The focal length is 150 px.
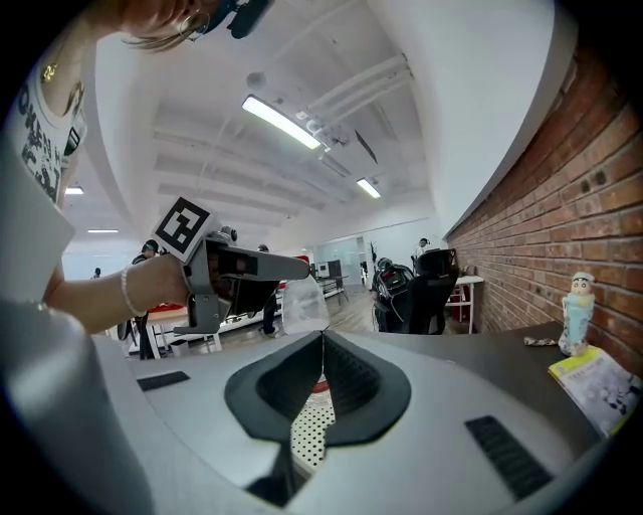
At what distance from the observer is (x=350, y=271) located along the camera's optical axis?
5262 mm

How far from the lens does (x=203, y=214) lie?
134 mm

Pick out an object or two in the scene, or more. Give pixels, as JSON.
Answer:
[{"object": "bottle", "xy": [300, 301]}]

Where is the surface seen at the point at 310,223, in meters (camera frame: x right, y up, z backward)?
(-0.508, 1.322, -6.020)

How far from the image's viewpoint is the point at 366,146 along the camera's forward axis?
2.096m

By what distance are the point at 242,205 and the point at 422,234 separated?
18.530 ft

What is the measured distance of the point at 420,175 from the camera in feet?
10.958

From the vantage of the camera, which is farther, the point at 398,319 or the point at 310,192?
the point at 310,192

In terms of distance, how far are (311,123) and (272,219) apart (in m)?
4.757

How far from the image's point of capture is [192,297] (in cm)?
14.1

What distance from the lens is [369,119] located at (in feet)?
6.065

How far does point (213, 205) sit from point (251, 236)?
207.5 centimetres

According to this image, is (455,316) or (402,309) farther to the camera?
(455,316)

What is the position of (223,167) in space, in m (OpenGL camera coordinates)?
(-2.335, 2.082, -2.871)

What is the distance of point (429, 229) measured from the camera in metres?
3.845

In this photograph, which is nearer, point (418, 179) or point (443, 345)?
point (443, 345)

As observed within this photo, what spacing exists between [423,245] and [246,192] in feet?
17.430

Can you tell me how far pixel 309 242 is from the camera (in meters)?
5.936
